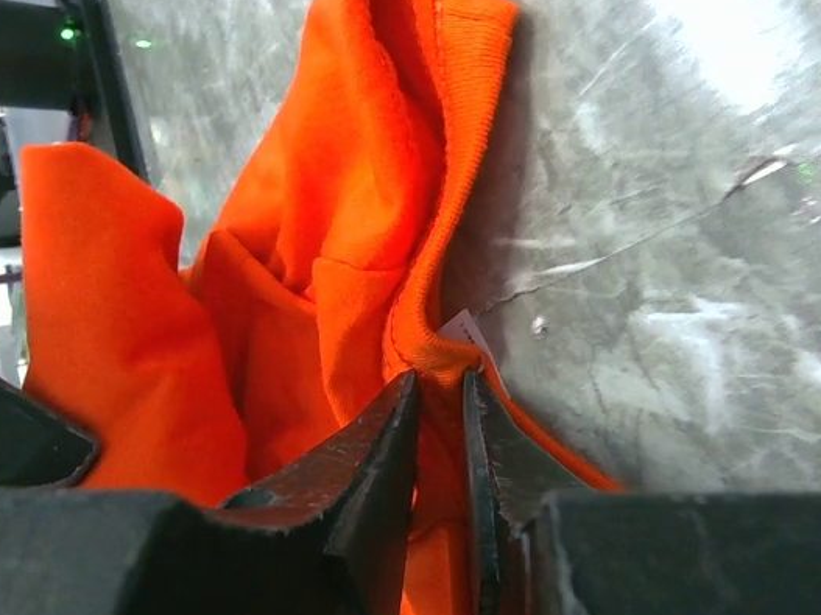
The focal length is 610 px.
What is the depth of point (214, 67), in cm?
25.5
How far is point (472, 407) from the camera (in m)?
0.120
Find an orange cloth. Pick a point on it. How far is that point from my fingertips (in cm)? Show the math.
Where the fingertips would meet: at (440, 387), depth ≈ 14.9 cm
Orange cloth: at (212, 372), depth ≈ 18.5 cm
Ahead = object depth − fingertip depth = 18.5 − 14.9 = 3.6 cm
Right of the fingertips ≈ -7.0 cm
Down from the fingertips ≈ 0.0 cm
Distance = √(ahead² + right² + down²) = √(3.6² + (-7.0)² + 0.0²) = 7.9 cm
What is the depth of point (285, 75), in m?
0.209
